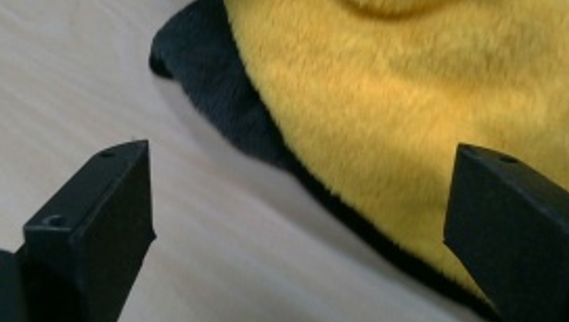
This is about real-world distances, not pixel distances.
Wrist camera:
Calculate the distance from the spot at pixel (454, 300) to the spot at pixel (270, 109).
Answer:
8.4 cm
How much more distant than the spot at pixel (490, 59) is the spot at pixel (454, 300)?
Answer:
2.5 cm
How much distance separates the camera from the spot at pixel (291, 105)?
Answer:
14.0 cm
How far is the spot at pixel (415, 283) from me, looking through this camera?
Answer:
15.2 cm
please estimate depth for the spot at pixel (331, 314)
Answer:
14.6 cm
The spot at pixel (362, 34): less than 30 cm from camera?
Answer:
Yes
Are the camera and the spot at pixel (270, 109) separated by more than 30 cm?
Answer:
No
